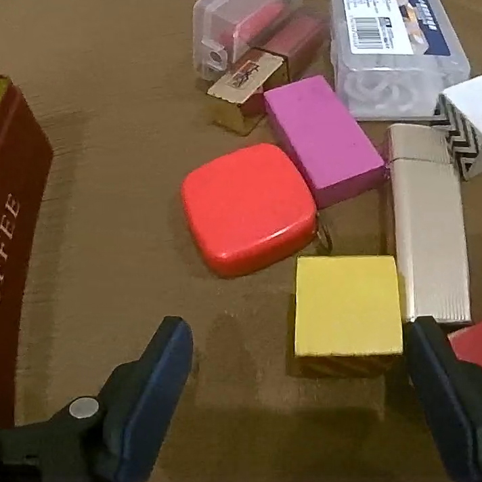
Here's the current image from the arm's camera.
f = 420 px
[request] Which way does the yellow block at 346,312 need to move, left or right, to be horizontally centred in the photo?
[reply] Left.
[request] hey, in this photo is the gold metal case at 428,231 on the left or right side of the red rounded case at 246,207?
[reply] Right.
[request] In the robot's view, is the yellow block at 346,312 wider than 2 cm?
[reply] Yes.
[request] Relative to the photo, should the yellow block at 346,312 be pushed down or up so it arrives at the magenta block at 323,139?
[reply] Up.
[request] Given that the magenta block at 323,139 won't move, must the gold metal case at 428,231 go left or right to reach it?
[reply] Left.
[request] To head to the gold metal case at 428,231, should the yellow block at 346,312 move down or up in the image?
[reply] Up.
